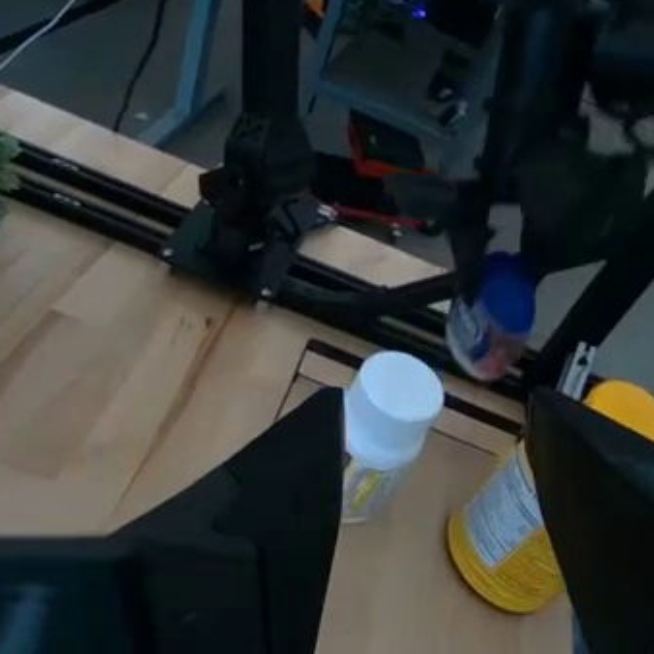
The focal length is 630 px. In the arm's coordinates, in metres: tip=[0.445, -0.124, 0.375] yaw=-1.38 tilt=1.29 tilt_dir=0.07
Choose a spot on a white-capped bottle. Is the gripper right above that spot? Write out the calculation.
White-capped bottle: at (382, 422)
Where the gripper would land: below the image
Offset right in the image ≈ 0.042 m
Offset up in the image ≈ 0.129 m
Image right, in the arm's axes = (cos(yaw), sin(yaw)) = (cos(-1.38), sin(-1.38)) = (0.190, -0.982)
Image up, in the arm's axes = (-sin(yaw), cos(yaw)) = (0.982, 0.190)
Move = offset right × image right + offset up × image up = 0.042 × (0.190, -0.982) + 0.129 × (0.982, 0.190) = (0.135, -0.017) m
Goal = tip + move = (0.445, -0.124) + (0.135, -0.017) = (0.580, -0.141) m
Distance to move = √(0.135² + (-0.017)²) = 0.136 m
Lined up (within 0.02 m)? 0.136 ≥ 0.02, so no
